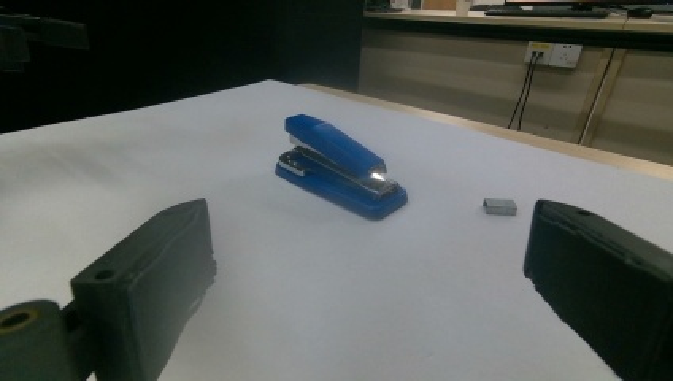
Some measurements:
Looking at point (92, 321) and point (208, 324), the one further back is point (208, 324).
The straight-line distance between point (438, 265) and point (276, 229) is 12.1 cm.
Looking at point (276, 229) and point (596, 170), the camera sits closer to point (276, 229).
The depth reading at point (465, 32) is 137.4 cm.
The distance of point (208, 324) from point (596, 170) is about 38.6 cm.
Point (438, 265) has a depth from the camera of 22.9 cm.
